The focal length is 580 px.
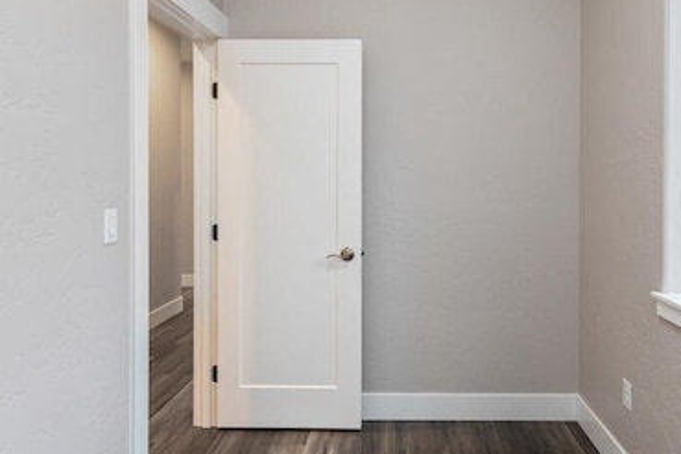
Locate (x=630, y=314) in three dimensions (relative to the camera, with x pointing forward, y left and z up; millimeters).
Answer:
(2417, -1240, -372)

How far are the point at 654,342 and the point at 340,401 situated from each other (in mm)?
1599

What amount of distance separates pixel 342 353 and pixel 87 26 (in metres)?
1.96

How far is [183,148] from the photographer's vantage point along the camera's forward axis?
6.35m

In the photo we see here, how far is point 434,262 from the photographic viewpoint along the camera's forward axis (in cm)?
321

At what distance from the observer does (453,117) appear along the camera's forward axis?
10.3 feet

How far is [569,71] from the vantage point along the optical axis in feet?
9.94

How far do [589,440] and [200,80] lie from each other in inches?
107

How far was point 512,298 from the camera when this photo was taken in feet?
10.4

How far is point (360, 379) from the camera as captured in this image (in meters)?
3.13

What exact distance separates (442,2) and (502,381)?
2109 millimetres

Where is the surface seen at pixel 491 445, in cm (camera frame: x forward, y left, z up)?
(292, -76, -107)

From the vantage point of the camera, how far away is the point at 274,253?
3115mm

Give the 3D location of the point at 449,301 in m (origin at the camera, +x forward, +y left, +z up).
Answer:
(3.22, -0.61, -0.41)

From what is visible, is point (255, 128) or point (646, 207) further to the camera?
point (255, 128)

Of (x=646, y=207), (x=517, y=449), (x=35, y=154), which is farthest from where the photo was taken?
(x=517, y=449)

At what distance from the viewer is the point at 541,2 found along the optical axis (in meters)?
3.02

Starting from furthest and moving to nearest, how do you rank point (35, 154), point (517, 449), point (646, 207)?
point (517, 449) > point (646, 207) > point (35, 154)

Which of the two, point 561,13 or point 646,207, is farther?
point 561,13

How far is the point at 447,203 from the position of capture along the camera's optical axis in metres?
3.17

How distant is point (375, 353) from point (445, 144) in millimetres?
1214

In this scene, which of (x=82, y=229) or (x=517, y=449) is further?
(x=517, y=449)

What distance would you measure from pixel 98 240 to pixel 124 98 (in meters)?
0.50
